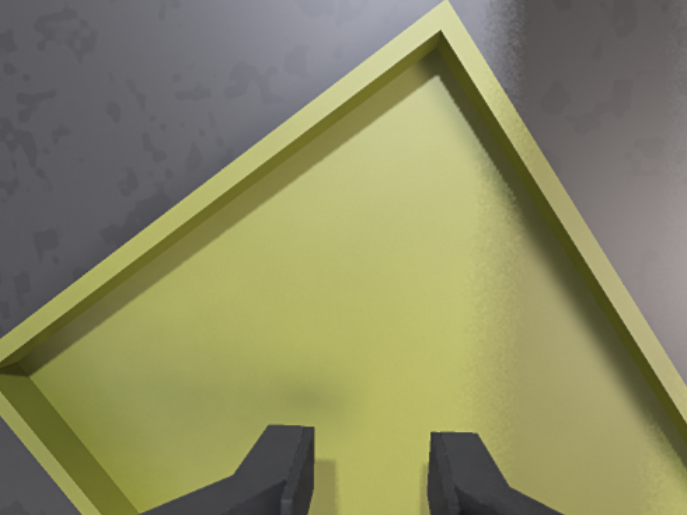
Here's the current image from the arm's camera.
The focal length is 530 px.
end effector centering move for the tray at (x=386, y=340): right 0.4 cm and up 1.9 cm
gripper advance to level with the tray: 4.9 cm
fingertips to the point at (x=24, y=498): 14.9 cm
wrist cam up-down from the gripper axis to the point at (x=156, y=7): up 12.4 cm
fingertip distance (the point at (x=656, y=173)): 12.7 cm
the point at (x=156, y=7) ahead of fingertips along the gripper's pointing direction: 5.8 cm
